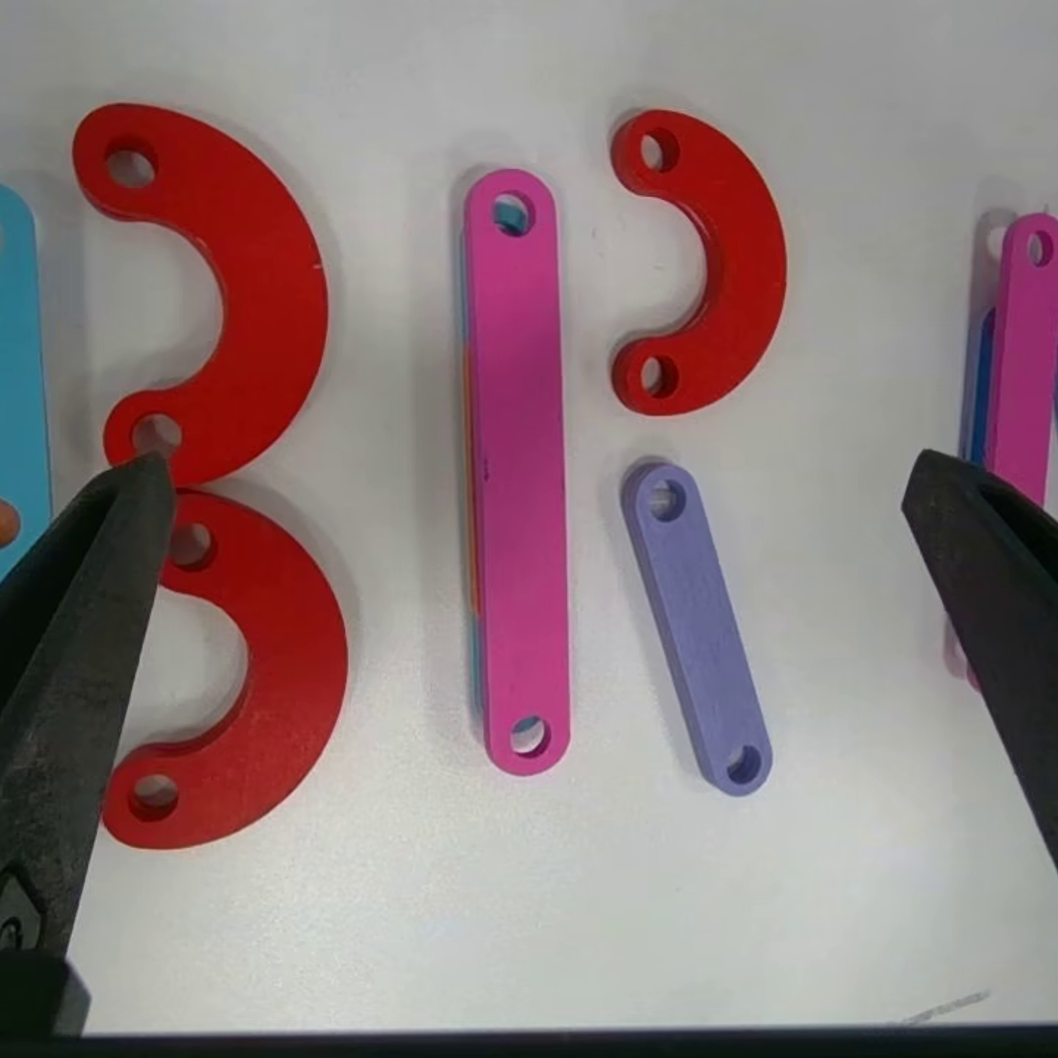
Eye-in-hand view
how wide the pink bar at <515, 469> is?
2.1 centimetres.
Check the length of the pink bar at <515, 469>.
13.1 centimetres.
What's the distance between the pink bar at <515, 469> and the red curves at <271, 591>?
5.8 centimetres.
